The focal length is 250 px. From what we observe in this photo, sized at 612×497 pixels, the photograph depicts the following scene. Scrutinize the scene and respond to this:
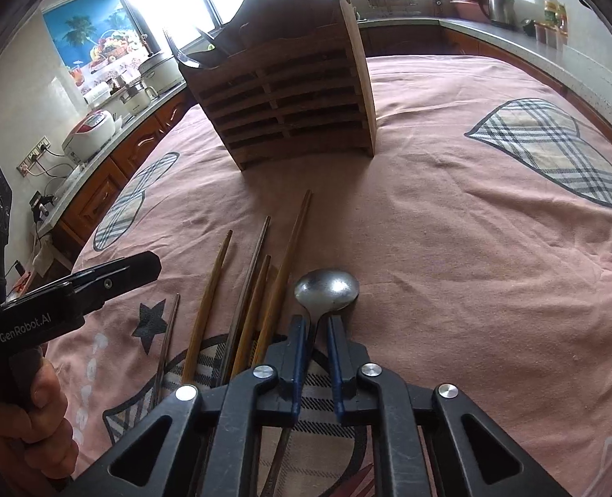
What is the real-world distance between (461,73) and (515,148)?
0.798 feet

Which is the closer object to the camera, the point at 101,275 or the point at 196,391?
the point at 196,391

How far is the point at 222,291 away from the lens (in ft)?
0.523

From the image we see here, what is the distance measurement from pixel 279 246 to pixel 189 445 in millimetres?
132

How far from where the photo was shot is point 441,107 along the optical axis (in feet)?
0.730

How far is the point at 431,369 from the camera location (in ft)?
0.306

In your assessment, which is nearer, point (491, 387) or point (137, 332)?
point (491, 387)

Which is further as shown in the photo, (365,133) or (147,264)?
(365,133)

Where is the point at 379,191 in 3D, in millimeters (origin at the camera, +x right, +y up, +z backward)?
(51, 40, -169)

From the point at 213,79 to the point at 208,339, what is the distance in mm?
202

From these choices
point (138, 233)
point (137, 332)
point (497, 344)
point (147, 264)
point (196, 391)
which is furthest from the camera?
point (138, 233)

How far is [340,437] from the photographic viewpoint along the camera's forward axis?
9.0 cm

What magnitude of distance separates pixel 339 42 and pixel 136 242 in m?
0.269

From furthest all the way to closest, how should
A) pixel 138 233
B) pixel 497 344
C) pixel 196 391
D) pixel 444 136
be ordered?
pixel 138 233 > pixel 444 136 > pixel 497 344 > pixel 196 391

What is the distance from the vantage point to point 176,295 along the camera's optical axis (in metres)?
0.170

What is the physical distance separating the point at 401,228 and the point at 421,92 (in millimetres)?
239

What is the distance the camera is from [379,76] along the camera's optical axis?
322 mm

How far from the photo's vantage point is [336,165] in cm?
20.2

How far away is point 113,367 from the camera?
14.9cm

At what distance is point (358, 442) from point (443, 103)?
32.2 cm

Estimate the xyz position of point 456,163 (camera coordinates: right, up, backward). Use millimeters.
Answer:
(117, 67, -165)

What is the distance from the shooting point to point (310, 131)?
199mm

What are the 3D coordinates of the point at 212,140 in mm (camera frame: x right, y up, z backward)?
(-139, 161, -335)
